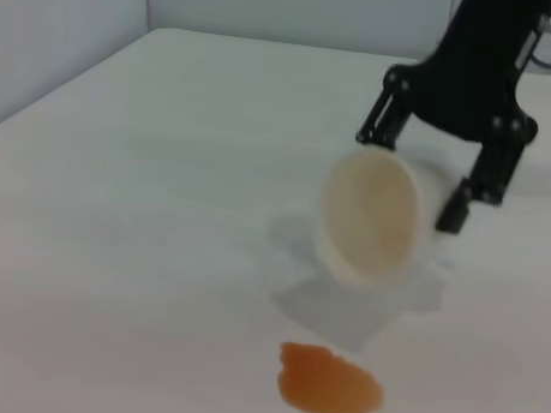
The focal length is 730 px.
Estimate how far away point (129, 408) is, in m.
0.367
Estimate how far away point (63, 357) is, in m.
0.398
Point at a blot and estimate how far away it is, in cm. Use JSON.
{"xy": [330, 382], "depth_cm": 39.2}
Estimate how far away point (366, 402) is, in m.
0.379
